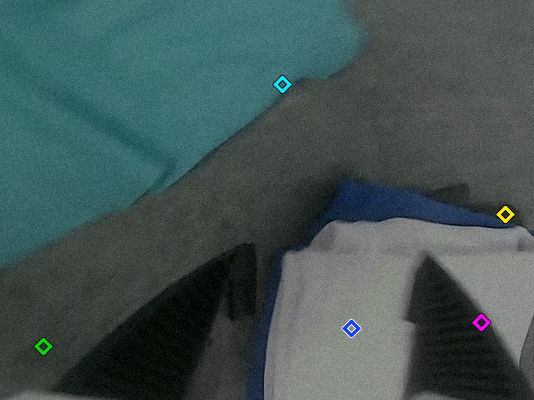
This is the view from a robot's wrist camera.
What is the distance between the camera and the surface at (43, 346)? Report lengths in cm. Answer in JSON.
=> {"result_cm": 24.9}
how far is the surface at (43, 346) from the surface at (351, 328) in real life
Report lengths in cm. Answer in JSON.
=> {"result_cm": 15.9}
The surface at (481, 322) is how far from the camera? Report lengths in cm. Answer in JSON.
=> {"result_cm": 9.7}
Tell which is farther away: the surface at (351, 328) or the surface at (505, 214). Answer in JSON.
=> {"result": "surface at (505, 214)"}
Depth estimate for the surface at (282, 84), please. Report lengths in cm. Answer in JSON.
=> {"result_cm": 25.7}
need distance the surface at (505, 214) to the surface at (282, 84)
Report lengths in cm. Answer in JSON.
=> {"result_cm": 20.4}
